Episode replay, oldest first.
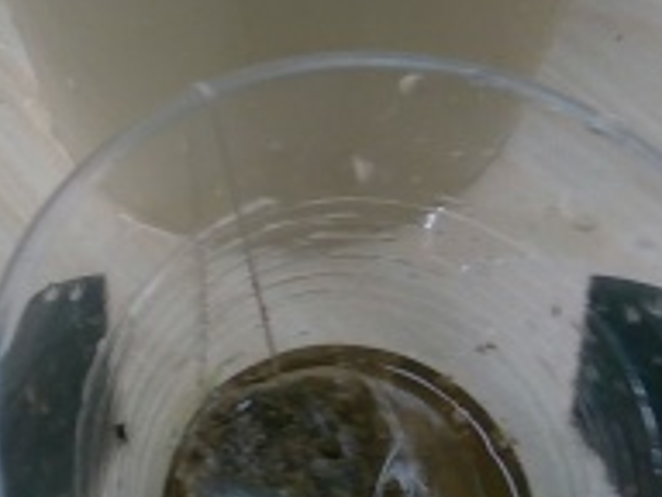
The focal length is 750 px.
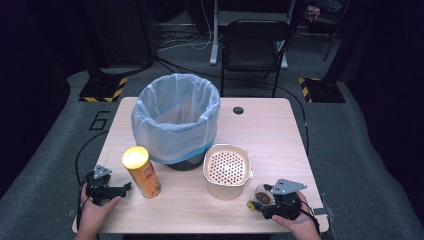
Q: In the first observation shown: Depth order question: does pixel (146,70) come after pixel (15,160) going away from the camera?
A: No
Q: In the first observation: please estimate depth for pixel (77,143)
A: The depth is 7.3 inches.
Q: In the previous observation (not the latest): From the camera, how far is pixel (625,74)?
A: Pixel (625,74) sits about 8.8 inches away.
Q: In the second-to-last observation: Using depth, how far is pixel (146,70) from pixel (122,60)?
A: About 0.2 inches, straight-line.
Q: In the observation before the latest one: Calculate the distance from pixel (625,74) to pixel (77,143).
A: About 6.1 inches apart.
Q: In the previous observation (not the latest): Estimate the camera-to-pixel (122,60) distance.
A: Close to 5.7 inches.
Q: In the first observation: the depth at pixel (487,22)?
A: Approximately 5.9 inches.
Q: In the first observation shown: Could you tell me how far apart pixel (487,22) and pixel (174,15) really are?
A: I get 2.4 inches.
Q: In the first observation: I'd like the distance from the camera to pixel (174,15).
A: Roughly 5.1 inches.
